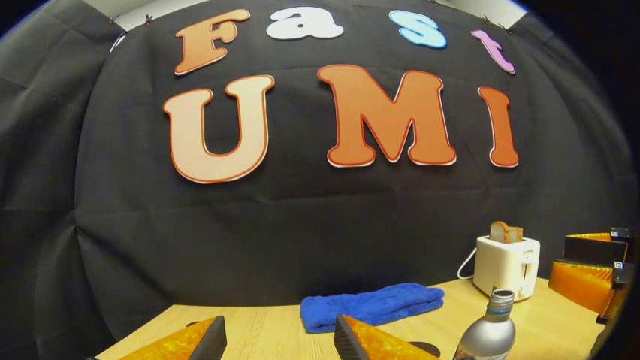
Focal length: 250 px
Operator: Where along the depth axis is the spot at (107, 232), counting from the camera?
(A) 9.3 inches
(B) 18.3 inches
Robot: (B) 18.3 inches
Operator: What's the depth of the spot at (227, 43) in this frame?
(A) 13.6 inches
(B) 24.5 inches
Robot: (B) 24.5 inches
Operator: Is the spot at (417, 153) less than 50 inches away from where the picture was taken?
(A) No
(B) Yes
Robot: (B) Yes
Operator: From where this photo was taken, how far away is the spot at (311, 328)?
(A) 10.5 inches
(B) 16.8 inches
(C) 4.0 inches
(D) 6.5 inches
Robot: (B) 16.8 inches
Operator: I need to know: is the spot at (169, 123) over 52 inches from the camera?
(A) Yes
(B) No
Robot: (B) No
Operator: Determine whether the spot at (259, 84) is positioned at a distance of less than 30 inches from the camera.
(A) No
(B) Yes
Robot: (B) Yes
